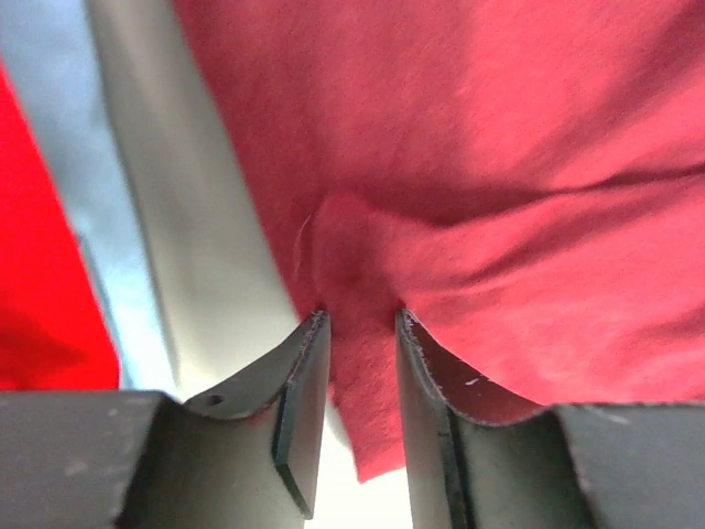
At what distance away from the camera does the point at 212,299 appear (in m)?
0.15

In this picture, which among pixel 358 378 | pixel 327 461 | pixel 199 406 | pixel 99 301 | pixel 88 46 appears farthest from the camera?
pixel 327 461

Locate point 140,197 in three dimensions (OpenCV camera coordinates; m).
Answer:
(-0.068, -0.021, 0.134)

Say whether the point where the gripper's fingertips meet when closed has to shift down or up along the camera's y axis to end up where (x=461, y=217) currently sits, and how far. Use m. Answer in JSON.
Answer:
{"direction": "up", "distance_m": 0.034}

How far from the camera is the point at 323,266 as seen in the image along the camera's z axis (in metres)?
0.14

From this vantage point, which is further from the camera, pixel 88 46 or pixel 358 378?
pixel 358 378

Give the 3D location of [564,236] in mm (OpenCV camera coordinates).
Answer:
(67, -9, 139)

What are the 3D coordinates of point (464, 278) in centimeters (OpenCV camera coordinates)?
(3.5, 0.4, 14.3)

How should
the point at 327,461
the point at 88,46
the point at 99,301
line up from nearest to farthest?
the point at 88,46
the point at 99,301
the point at 327,461

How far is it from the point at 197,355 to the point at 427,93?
0.12 metres

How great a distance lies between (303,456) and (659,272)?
0.435 feet

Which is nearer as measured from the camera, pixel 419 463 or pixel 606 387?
pixel 419 463

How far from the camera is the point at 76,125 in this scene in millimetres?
115

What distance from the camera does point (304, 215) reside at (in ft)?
0.45

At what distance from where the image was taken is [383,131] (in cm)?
12.5

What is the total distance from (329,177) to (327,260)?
27mm

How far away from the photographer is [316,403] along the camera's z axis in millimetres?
108

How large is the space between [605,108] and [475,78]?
0.129 ft

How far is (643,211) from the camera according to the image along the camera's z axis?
0.14m

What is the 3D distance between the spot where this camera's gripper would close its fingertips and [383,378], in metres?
0.03

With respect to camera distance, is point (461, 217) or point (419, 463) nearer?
point (419, 463)

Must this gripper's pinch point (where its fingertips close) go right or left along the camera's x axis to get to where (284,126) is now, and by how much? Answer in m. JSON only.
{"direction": "left", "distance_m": 0.022}

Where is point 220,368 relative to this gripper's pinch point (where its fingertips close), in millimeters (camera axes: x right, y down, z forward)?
(-54, 21, 18)

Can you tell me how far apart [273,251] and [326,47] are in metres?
0.06

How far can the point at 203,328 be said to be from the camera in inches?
6.21

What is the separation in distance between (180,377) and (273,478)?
0.385 ft

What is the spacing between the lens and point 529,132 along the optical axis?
0.12 metres
